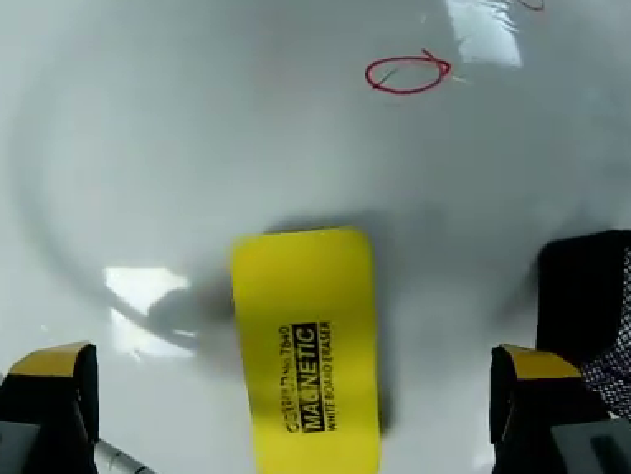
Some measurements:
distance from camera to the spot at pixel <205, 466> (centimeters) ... 14.3
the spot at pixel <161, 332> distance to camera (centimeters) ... 14.1
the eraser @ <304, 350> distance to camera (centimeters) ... 11.9
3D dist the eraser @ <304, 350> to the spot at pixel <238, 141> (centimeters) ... 8.9
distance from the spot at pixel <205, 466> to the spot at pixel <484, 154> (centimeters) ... 20.6
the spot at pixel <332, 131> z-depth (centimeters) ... 14.4
